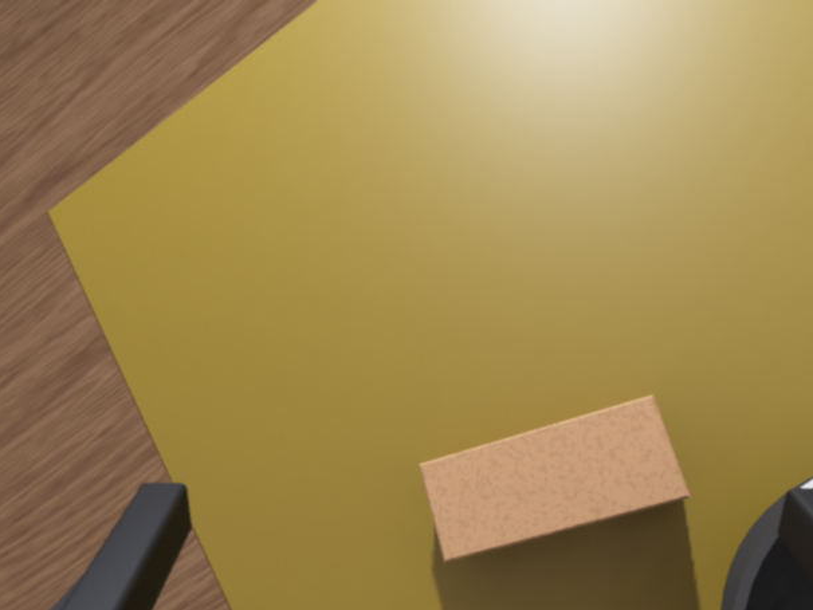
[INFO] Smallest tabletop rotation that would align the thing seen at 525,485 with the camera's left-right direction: 15 degrees
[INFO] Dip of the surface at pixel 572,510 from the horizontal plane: 0 degrees
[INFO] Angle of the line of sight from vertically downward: 22 degrees
